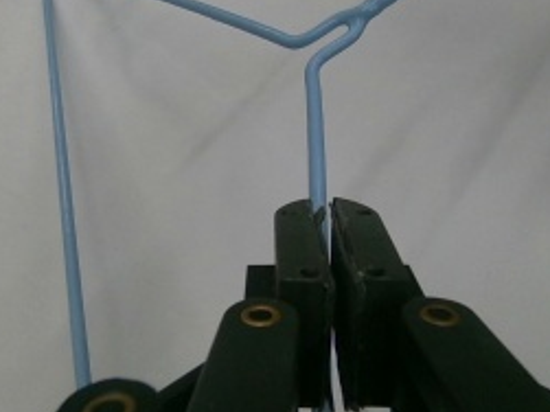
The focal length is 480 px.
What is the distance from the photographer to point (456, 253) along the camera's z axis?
191 millimetres

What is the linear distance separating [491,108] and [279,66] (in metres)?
0.10

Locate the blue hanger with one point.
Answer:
[64,222]

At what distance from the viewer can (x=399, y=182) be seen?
0.682 ft

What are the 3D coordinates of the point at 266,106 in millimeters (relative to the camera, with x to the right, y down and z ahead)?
(-4, -48, 230)

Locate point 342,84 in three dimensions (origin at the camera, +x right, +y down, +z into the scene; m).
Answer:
(0.033, -0.060, 0.236)

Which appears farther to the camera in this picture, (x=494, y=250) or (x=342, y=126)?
(x=342, y=126)

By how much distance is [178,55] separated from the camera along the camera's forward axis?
0.814ft

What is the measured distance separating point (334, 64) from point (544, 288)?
0.14 meters

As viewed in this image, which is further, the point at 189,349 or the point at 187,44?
the point at 187,44

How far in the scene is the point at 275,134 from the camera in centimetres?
22.2

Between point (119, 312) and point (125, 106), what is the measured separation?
0.340ft

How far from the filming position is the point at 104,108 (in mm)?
233

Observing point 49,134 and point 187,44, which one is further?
point 187,44

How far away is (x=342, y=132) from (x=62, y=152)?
0.429ft

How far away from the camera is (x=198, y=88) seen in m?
0.24

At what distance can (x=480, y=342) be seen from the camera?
6.2cm

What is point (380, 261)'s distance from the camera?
78 mm
